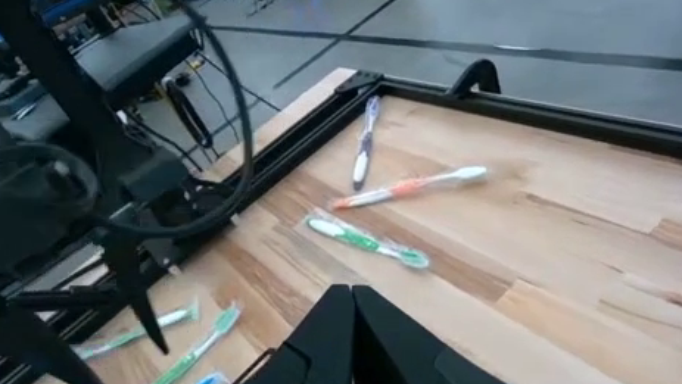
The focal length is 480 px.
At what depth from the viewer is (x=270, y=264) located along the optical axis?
1.856ft

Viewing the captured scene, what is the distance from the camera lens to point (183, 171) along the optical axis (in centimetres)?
28.4

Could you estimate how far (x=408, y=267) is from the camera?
484 mm

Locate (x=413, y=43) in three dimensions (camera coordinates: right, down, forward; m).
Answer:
(0.426, -0.887, 2.973)

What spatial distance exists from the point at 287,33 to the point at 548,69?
2.291 metres

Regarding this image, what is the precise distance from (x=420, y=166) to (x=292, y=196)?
0.581 ft

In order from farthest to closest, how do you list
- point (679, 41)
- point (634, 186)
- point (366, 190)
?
point (679, 41) > point (366, 190) > point (634, 186)

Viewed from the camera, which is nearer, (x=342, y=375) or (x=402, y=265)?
(x=342, y=375)

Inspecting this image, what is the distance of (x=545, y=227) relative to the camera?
461 millimetres

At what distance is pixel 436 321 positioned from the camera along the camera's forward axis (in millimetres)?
425

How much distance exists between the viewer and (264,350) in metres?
0.469

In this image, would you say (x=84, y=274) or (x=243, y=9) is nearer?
(x=84, y=274)

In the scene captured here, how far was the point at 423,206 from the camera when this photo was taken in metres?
0.544

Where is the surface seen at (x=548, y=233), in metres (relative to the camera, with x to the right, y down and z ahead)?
(0.191, 0.039, 0.454)

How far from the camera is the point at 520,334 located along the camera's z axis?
1.273 feet

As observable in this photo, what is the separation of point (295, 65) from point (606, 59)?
1923 millimetres

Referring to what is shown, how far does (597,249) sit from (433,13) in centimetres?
305.9

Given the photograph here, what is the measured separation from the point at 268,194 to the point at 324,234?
147 millimetres

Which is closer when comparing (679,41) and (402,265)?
(402,265)

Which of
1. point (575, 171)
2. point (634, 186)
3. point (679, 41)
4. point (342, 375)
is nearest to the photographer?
point (342, 375)

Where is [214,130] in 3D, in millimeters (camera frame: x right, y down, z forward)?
(-785, -379, 2937)

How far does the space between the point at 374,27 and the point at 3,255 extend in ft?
11.271

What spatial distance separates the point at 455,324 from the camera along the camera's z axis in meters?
0.416
